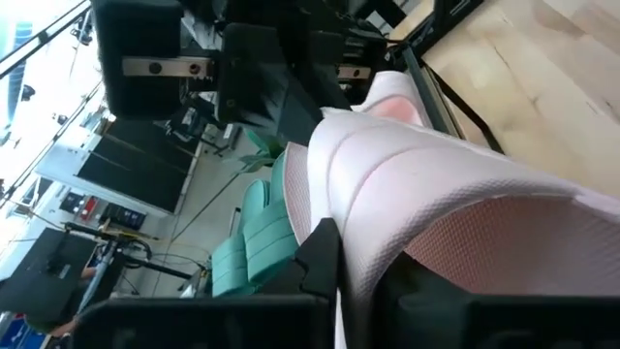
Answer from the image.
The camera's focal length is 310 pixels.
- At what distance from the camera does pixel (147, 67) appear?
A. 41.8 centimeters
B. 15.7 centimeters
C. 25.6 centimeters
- B
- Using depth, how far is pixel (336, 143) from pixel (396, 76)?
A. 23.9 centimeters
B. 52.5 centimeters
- A
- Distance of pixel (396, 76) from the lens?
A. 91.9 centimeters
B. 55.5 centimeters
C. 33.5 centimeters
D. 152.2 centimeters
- C
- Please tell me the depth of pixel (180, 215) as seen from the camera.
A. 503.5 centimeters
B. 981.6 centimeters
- A
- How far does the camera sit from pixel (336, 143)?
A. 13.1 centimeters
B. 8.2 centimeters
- A
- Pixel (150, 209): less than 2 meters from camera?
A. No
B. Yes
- A
